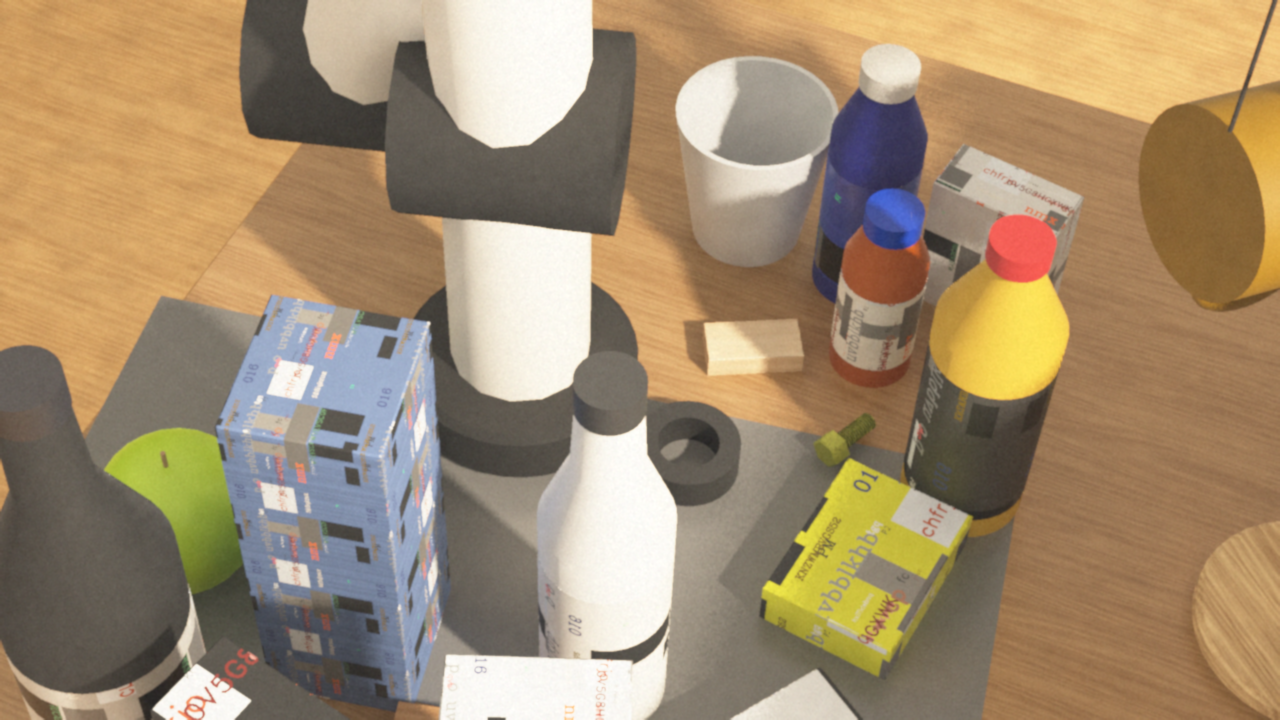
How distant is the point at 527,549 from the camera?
1.044 m

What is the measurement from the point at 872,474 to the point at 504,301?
0.679 ft

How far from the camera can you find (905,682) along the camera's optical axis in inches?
39.44

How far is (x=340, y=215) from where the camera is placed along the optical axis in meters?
1.186

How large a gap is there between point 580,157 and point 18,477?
0.951 feet

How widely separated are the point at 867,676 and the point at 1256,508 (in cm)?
23.3

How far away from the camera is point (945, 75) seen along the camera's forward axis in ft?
4.181

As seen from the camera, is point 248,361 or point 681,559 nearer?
point 248,361

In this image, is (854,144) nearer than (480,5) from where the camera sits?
No

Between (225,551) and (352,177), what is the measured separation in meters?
0.298

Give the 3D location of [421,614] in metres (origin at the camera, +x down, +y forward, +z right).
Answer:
(0.118, 0.963, -0.101)

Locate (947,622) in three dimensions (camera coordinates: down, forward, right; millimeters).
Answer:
(129, 1024, 152)

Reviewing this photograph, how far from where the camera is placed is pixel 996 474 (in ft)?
3.333

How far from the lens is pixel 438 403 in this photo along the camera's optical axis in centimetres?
105.8

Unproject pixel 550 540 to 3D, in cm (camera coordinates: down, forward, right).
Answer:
(7.6, 87.7, -3.8)

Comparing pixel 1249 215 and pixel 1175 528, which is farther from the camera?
pixel 1175 528

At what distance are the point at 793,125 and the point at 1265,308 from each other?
283 mm

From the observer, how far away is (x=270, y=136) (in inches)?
40.87

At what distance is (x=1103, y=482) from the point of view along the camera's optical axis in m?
1.081

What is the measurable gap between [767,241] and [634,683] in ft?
0.994

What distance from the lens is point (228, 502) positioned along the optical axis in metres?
0.982
